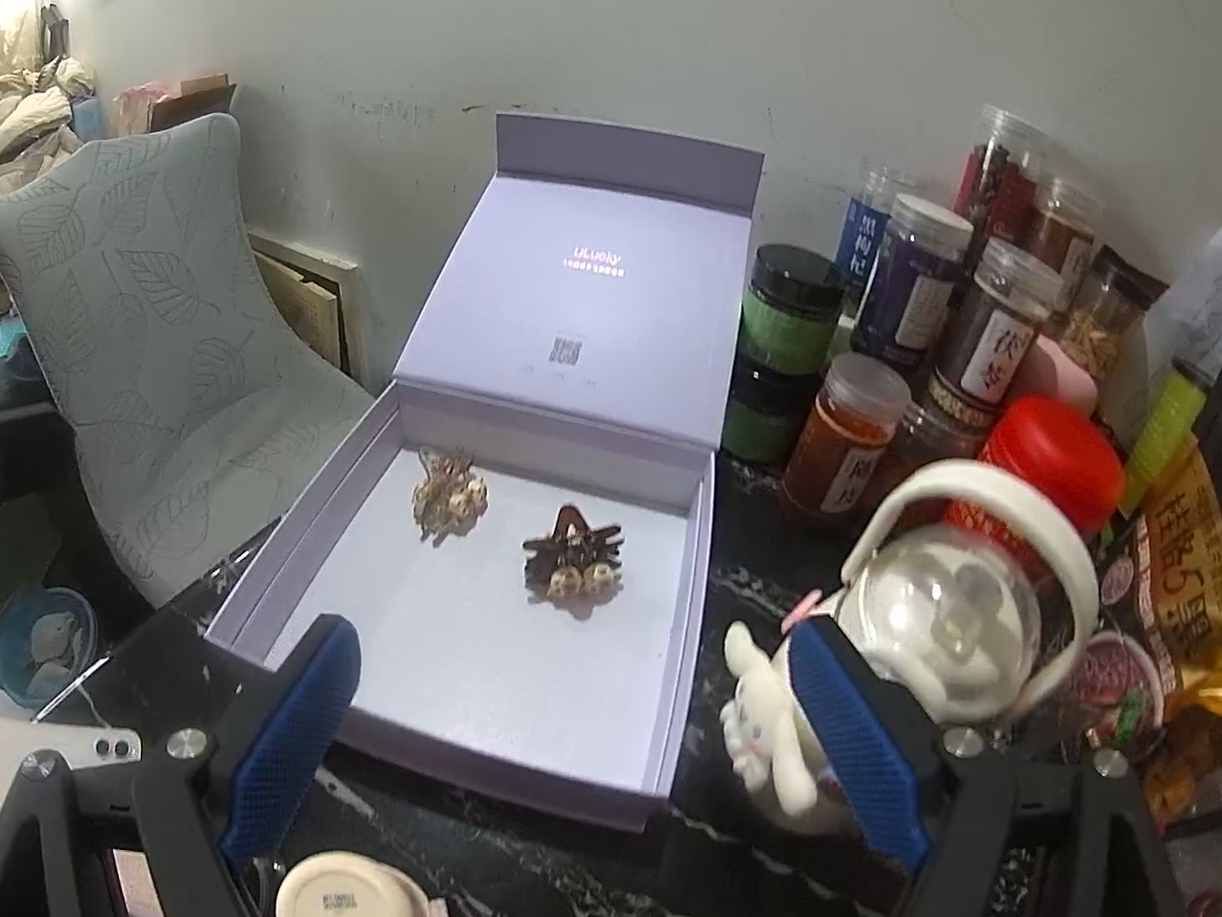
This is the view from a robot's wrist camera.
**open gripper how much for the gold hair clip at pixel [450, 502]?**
4.9 centimetres

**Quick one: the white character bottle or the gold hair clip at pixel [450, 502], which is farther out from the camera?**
the gold hair clip

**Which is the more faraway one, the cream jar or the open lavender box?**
the open lavender box

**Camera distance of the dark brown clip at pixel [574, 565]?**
33.2 centimetres

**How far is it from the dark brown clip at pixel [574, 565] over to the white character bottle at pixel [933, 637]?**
21.0 centimetres

